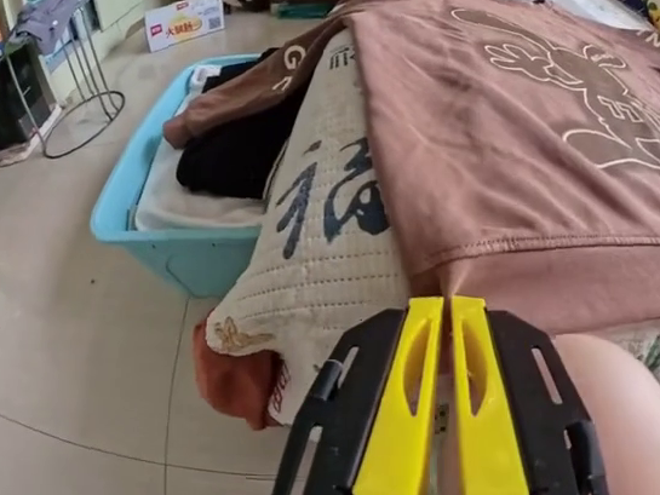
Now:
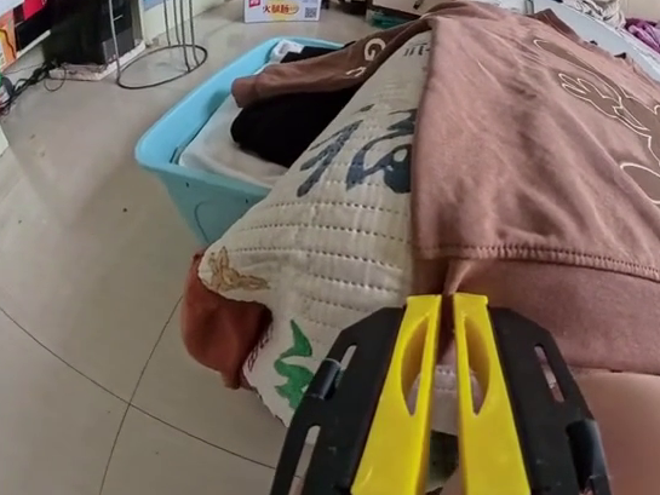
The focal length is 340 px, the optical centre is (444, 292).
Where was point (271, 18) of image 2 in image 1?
[177, 40]
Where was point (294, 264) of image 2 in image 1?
[301, 319]
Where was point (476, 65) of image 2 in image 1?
[405, 63]
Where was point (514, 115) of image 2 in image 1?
[455, 113]
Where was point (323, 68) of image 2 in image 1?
[248, 88]
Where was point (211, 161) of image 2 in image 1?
[167, 214]
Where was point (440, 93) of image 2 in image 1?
[383, 114]
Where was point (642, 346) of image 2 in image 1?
[614, 304]
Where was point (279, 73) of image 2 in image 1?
[204, 104]
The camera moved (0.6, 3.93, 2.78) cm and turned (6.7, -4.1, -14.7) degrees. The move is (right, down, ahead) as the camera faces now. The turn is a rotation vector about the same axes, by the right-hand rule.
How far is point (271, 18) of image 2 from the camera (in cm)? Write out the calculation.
In image 1: (177, 40)
Lens distortion: too large to triangulate
Estimated depth: about 136.4 cm
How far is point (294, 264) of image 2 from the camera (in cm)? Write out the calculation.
In image 1: (301, 319)
Lens distortion: too large to triangulate
Estimated depth: about 20.0 cm
